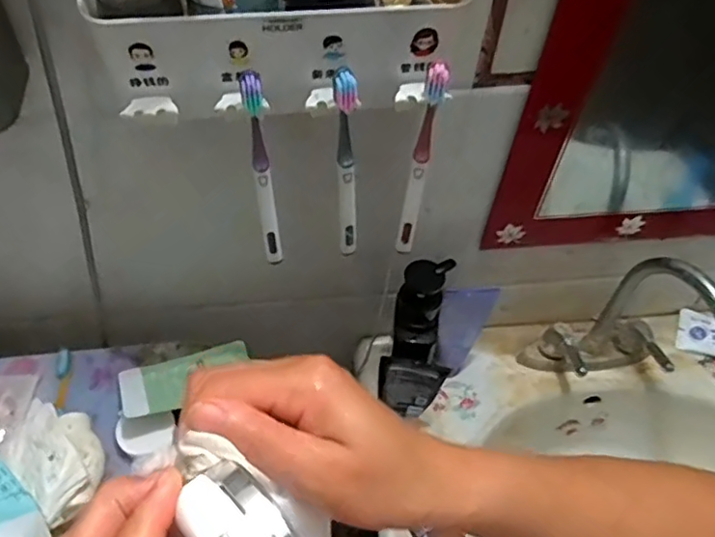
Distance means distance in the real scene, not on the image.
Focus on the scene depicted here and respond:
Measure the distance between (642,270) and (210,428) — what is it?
61.0 cm

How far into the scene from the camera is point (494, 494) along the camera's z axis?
0.905 feet

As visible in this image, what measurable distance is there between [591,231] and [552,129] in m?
0.180

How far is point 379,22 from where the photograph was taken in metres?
0.394

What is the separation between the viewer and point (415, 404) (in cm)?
70.4

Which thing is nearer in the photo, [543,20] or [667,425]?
[543,20]

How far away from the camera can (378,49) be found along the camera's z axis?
41.2cm

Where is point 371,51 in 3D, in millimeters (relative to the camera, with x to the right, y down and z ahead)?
(9, -149, 413)

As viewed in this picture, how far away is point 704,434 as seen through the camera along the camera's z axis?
0.820m

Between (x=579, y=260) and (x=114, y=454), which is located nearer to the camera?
(x=114, y=454)

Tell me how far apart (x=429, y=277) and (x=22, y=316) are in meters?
0.493

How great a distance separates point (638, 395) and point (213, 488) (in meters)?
0.750

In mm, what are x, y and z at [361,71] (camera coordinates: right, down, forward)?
(2, -139, 425)

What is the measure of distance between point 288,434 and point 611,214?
0.551 metres

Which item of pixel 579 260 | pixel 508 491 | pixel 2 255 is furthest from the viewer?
pixel 579 260

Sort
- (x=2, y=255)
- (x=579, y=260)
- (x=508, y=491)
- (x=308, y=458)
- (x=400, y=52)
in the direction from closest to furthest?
1. (x=308, y=458)
2. (x=508, y=491)
3. (x=400, y=52)
4. (x=2, y=255)
5. (x=579, y=260)

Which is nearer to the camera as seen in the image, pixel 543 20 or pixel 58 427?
pixel 543 20

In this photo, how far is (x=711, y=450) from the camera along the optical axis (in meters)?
0.817

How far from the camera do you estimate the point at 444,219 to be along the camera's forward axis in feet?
2.229

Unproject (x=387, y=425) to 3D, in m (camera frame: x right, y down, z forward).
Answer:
(0.013, 0.068, 0.262)

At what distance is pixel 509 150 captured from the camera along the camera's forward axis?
1.972 ft

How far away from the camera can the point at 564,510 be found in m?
0.292

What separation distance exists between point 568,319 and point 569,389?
4.18 inches
